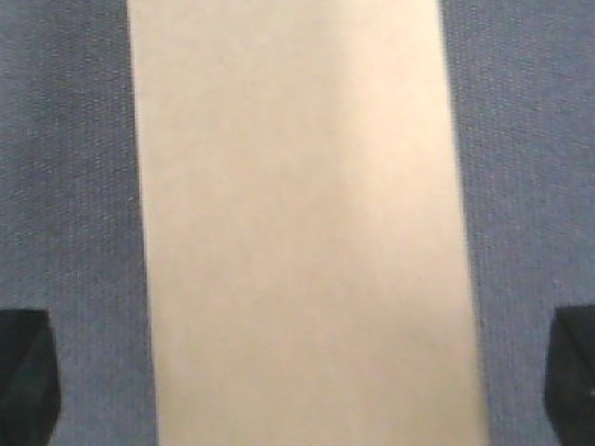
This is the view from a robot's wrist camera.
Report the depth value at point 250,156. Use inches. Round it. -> The depth is 5 in.
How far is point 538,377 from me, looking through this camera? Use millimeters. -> Roughly 272 mm from the viewpoint.
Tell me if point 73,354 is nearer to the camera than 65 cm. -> yes
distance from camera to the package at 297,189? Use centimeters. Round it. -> Maybe 12 cm.
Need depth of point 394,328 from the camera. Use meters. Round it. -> It's about 0.12 m away.
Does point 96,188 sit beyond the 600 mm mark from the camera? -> no
